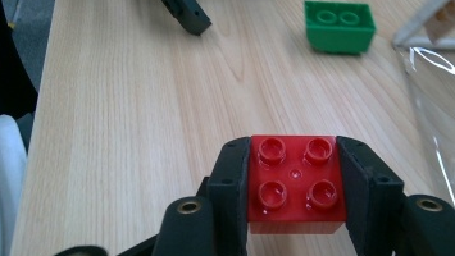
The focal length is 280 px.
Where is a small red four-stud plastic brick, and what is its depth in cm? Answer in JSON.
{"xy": [295, 181], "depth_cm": 9.3}
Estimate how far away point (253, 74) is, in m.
0.188
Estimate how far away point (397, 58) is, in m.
0.203
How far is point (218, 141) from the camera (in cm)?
15.9
